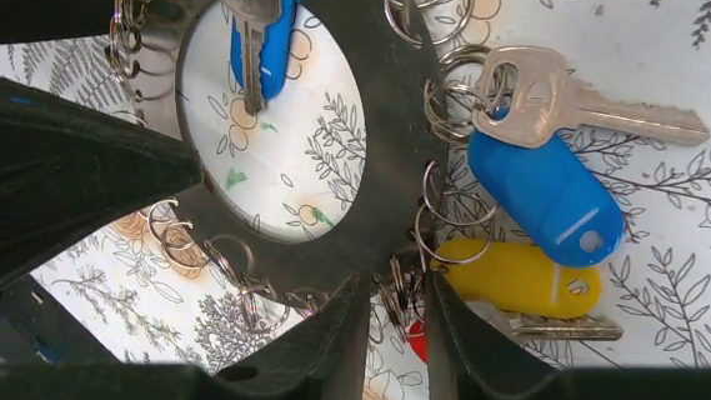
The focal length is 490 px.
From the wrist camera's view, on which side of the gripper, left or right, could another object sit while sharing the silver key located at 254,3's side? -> Left
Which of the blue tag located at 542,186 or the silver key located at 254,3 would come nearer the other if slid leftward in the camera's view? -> The blue tag
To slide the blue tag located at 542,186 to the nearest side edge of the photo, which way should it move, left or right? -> Right
